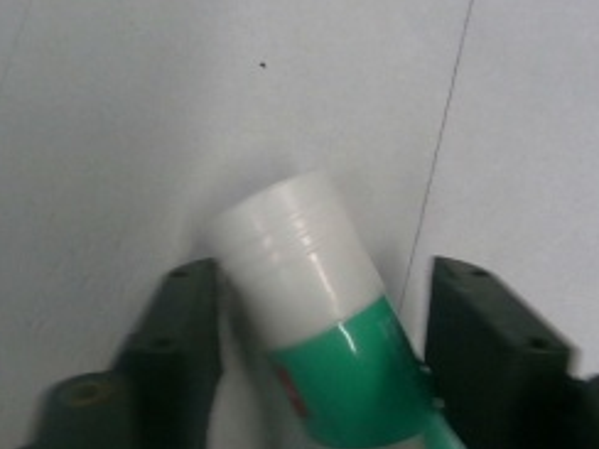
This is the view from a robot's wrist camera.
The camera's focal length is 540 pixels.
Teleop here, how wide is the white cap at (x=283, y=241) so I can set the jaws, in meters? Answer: roughly 0.023 m
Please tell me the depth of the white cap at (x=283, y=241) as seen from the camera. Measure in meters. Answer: roughly 0.088 m
